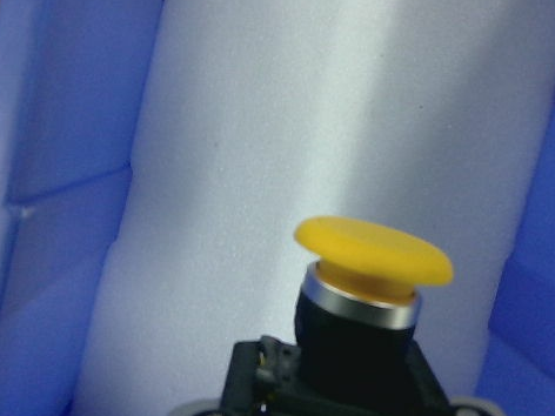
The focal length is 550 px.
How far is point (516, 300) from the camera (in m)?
0.230
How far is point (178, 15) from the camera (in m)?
0.231
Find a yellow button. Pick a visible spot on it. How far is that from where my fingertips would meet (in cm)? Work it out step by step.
Where the fingertips would meet: at (324, 374), depth ~ 16.0 cm
Yellow button: at (374, 262), depth ~ 14.0 cm
Ahead = object depth - fingertip depth = 14.0 - 16.0 = -2.0 cm
Right of the fingertips ~ 1.1 cm
Down from the fingertips ~ -3.6 cm
Total distance = sqrt(ahead**2 + right**2 + down**2) = sqrt((-2.0)**2 + 1.1**2 + (-3.6)**2) = 4.3 cm
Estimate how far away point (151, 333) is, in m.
0.242
